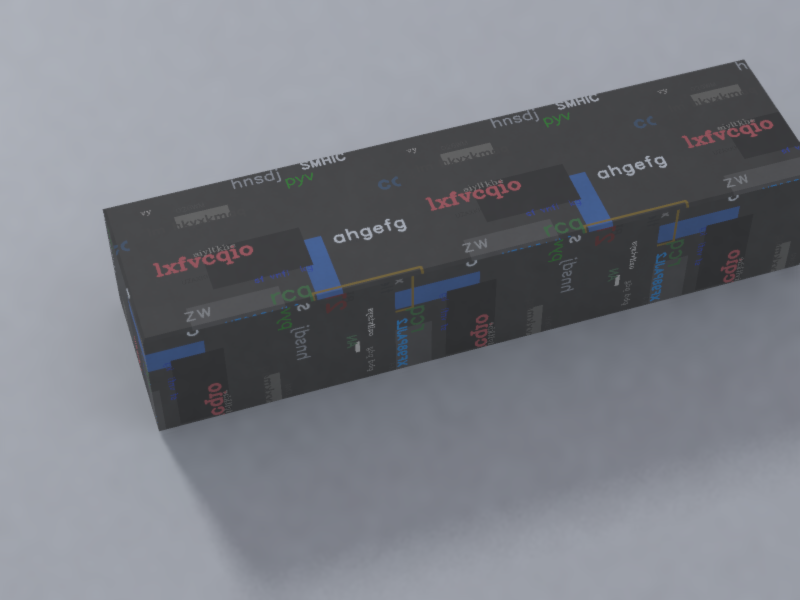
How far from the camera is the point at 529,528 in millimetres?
438

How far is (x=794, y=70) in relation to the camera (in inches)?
21.45

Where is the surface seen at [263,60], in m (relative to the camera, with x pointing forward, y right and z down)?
(0.549, -0.042, -0.073)

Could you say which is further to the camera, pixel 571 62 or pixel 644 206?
pixel 571 62

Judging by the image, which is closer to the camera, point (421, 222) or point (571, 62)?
point (421, 222)

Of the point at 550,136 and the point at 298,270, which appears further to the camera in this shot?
the point at 550,136

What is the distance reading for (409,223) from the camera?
45.4cm

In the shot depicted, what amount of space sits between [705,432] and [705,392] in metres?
0.013

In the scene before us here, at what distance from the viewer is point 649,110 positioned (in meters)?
0.480

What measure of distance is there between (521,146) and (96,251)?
4.81 inches

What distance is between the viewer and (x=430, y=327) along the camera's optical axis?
461mm

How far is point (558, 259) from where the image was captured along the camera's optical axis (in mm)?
457

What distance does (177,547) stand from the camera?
435mm

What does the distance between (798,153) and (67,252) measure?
7.88 inches

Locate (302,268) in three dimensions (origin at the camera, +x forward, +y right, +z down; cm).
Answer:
(44.4, -2.4, -0.8)

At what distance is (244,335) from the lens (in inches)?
17.32

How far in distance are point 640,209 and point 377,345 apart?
0.247ft
